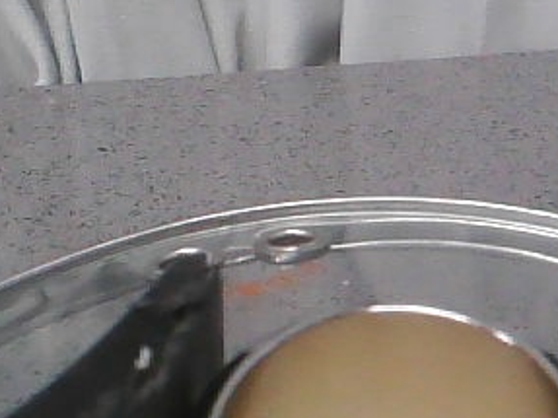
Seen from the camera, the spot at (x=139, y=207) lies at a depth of 456 mm.
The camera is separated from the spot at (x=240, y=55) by 579 mm.
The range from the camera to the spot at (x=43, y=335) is 250 mm.
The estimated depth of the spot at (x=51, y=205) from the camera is 463 mm.
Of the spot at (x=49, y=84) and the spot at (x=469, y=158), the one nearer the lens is the spot at (x=469, y=158).
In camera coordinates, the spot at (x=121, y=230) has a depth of 442 mm.
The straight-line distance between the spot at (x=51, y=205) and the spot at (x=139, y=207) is 41 mm.
